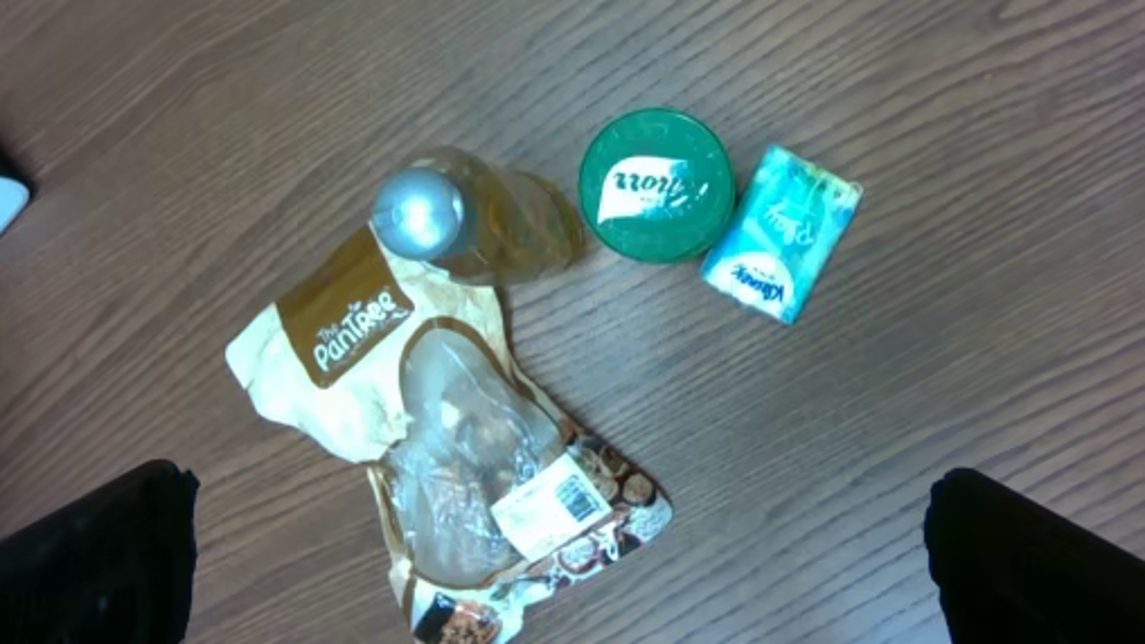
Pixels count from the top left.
### Which sits further from the lens, the green-lidded jar or the teal wipes packet? Use a full sentence.
Of the teal wipes packet and the green-lidded jar, the one farther from the camera is the teal wipes packet.

### How wide must the gripper open to fit around the green-lidded jar? Use a full sentence.
The span of the green-lidded jar from edge to edge is 6.3 cm.

### Estimate, in the real 3D scene, the distance from the teal wipes packet at [769, 257] to the green-lidded jar at [659, 185]. Use a full sentence.
The vector from the teal wipes packet at [769, 257] to the green-lidded jar at [659, 185] has a length of 8.5 cm.

